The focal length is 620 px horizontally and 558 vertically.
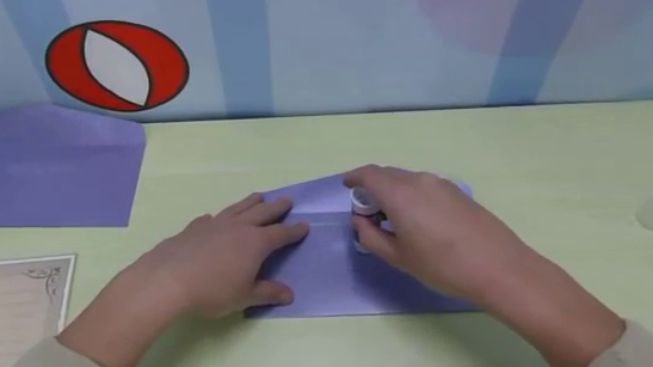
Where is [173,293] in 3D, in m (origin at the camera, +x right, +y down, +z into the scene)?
(-0.107, 0.083, 0.439)

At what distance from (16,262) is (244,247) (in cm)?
23.2

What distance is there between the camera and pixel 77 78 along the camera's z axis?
60.8cm

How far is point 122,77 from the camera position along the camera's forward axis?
0.61m

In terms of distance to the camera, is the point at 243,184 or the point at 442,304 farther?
the point at 243,184

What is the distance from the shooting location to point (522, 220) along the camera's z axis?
0.59 metres

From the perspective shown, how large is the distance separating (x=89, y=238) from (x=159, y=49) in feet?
0.69

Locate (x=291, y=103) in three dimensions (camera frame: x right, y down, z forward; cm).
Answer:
(-3.9, -9.7, 67.3)

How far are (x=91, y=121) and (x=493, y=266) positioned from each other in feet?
1.42

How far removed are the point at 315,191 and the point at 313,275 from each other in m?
0.10

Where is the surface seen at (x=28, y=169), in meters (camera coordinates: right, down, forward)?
(-0.300, -0.014, 0.604)

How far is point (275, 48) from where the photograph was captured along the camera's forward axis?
595 mm

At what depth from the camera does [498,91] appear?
68.3 cm

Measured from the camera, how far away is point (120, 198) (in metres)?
0.61

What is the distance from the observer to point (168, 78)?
2.051 feet

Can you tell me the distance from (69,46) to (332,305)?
1.192 ft

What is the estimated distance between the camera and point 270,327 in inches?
21.10

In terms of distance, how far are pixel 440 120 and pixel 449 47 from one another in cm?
9.9

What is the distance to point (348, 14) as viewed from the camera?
1.855 feet

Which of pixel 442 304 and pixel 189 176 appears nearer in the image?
pixel 442 304
